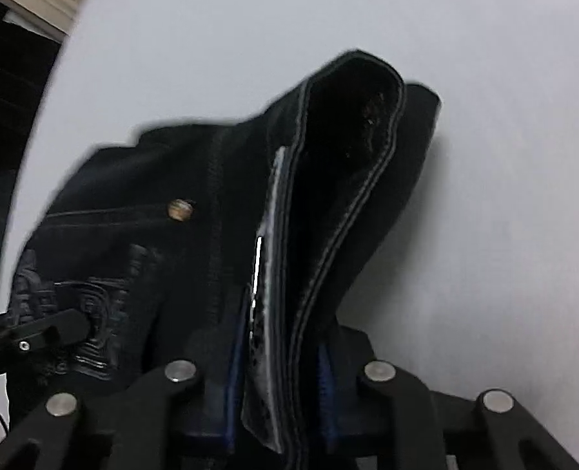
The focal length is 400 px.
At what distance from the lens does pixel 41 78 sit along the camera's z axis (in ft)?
3.349

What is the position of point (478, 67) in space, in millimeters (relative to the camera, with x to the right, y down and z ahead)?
(110, -93, 193)

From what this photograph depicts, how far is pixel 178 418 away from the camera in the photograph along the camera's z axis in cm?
7.4

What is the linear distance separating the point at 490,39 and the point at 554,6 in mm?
55

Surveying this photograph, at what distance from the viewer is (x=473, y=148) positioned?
18.6 cm

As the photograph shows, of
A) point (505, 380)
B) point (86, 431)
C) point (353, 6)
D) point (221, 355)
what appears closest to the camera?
point (86, 431)

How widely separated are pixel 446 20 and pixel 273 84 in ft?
0.430

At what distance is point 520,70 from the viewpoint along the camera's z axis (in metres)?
0.180

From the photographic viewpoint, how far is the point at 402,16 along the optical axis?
0.756ft

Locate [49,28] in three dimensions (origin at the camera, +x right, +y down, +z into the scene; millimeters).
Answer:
(-1052, -879, 1322)

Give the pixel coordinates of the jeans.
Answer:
[339, 197]

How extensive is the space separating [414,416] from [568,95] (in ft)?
0.618

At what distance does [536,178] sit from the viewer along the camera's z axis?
0.539ft

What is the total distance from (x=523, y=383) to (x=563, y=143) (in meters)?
0.116

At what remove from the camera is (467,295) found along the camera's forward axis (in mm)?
171

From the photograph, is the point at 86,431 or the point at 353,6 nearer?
the point at 86,431

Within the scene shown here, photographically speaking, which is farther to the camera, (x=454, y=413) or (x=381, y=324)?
(x=381, y=324)

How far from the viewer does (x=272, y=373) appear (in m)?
0.097
